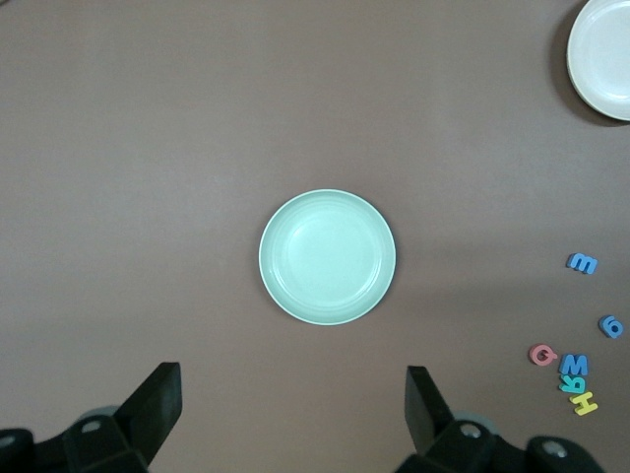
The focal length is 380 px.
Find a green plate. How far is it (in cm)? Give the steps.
Pixel: (327, 256)
Edges: (259, 257), (395, 257)
Apparent size = 395 - 259 = 136 px
Real size ≈ 19.9 cm
Depth = focal length · real size / apparent size = 380 · 19.9 / 136 = 55.6 cm
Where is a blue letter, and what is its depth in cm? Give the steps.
Pixel: (576, 365)
Edges: (561, 364), (587, 365)
Apparent size = √((587 - 561)² + (365 - 364)²) = 26 px
Real size ≈ 3.9 cm
Depth = focal length · real size / apparent size = 380 · 3.9 / 26 = 57.0 cm
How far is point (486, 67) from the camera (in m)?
0.565
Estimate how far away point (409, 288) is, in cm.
58.5
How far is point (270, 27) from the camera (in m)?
0.564
